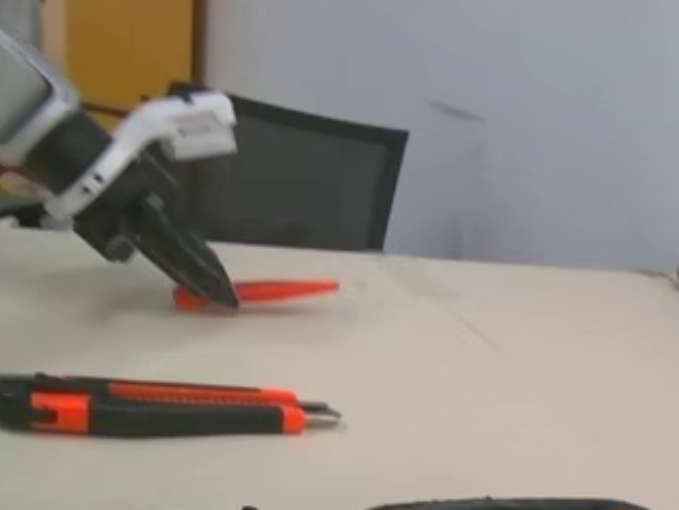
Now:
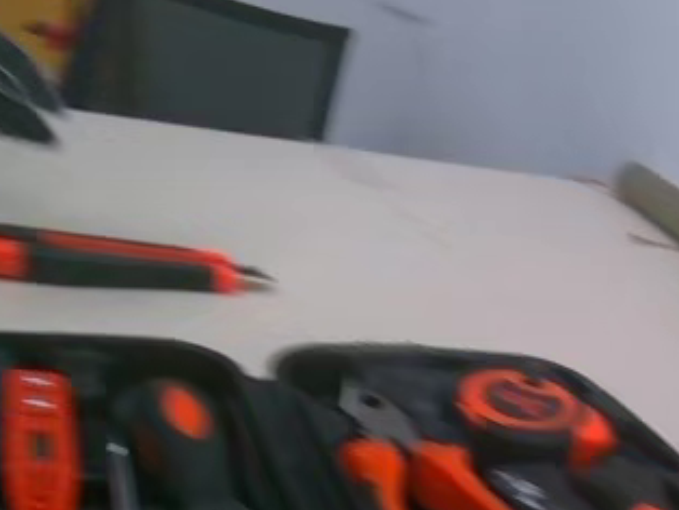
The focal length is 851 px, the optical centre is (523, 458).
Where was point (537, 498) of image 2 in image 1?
out of view
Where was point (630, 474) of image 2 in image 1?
out of view
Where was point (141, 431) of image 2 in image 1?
out of view
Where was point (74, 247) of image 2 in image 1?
[141, 399]
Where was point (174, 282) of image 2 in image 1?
[240, 426]
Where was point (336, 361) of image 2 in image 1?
out of view
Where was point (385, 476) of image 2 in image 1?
out of view
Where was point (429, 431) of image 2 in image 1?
out of view
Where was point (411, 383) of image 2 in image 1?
out of view
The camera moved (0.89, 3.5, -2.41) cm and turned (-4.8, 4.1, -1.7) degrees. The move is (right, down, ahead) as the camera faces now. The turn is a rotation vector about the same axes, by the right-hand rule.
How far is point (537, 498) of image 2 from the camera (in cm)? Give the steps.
Match in image 1: out of view, so can't triangulate
Depth: about 29.0 cm
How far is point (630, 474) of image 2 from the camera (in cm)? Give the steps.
Match in image 1: out of view, so can't triangulate
Depth: about 31.8 cm
